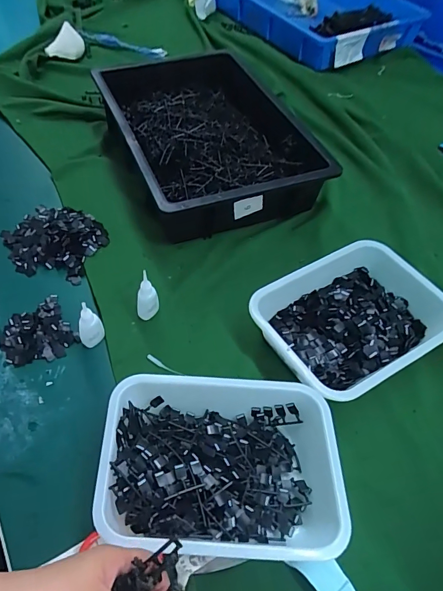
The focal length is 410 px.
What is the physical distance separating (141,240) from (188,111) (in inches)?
10.47

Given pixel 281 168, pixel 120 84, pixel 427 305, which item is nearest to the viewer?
pixel 427 305

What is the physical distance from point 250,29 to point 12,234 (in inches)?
33.38

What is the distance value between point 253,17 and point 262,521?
45.70 inches

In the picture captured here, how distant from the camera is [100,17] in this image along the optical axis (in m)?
1.186

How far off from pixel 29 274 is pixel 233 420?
398 mm

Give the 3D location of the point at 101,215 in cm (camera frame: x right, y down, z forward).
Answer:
(-22.6, -14.6, 75.5)

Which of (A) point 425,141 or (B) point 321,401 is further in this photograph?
(A) point 425,141

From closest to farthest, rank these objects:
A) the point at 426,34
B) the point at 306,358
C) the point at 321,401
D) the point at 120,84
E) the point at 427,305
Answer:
the point at 321,401 → the point at 306,358 → the point at 427,305 → the point at 120,84 → the point at 426,34

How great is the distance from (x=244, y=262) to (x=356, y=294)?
0.176 meters

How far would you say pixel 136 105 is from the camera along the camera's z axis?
2.689 feet

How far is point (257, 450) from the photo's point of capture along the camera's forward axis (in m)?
0.459

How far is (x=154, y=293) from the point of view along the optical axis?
570 mm

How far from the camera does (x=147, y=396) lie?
0.467 metres

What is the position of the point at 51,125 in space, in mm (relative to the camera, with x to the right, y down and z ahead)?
(-370, -361, 881)

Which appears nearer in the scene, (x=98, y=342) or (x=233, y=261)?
(x=98, y=342)

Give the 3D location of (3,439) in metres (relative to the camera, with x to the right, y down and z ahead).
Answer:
(-0.268, 0.177, 0.456)

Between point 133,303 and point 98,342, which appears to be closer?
point 98,342

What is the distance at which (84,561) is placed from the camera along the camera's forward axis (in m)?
0.239

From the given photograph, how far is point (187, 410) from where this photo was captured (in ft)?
1.606

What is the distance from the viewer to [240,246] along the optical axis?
2.252ft

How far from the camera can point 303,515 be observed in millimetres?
434

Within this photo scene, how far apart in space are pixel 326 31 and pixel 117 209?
0.691 metres
